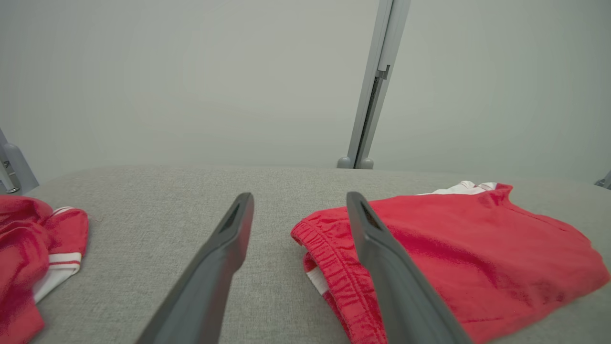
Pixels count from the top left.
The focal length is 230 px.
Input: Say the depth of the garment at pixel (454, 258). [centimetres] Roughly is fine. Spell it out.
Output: seventeen centimetres
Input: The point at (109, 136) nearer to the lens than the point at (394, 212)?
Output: no
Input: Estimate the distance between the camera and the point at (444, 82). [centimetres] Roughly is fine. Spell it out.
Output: sixty-three centimetres
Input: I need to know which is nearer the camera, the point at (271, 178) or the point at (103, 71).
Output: the point at (271, 178)
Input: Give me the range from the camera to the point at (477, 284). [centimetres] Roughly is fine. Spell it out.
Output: fifteen centimetres
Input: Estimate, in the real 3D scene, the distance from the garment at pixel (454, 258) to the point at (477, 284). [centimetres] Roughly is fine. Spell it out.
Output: two centimetres
